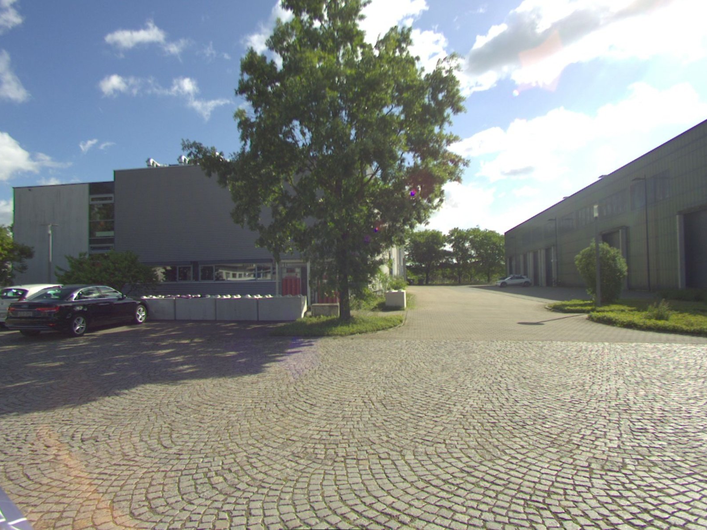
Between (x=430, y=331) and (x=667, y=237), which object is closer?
(x=430, y=331)

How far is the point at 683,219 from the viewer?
29.6 meters

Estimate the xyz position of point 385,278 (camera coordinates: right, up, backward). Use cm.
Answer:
(101, -43, -1429)

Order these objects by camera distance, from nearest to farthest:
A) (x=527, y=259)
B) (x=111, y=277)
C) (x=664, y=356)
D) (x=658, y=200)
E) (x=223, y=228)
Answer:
(x=664, y=356), (x=111, y=277), (x=223, y=228), (x=658, y=200), (x=527, y=259)

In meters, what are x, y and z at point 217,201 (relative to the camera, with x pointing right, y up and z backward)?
(-8.71, 3.92, -27.66)

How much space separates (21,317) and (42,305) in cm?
79

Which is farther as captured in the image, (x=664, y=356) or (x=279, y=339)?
(x=279, y=339)

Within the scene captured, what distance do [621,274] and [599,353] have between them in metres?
13.6

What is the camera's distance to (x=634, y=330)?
12.1 metres

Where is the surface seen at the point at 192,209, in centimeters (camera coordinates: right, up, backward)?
(-1039, 348, -2785)

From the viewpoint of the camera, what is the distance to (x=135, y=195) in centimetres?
2852

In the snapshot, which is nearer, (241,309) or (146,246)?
(241,309)

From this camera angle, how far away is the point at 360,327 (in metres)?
12.6

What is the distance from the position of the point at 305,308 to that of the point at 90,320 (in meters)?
6.84

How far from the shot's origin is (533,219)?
2640 inches

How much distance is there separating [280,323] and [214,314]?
2695 millimetres

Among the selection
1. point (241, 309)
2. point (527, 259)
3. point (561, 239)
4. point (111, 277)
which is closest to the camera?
point (241, 309)

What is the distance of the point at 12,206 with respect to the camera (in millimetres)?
29755

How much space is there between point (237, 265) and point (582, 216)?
3758cm

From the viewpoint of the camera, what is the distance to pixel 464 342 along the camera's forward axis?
10201 mm

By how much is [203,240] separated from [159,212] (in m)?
3.59

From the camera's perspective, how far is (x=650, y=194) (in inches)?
1327

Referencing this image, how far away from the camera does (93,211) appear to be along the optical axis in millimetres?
29639
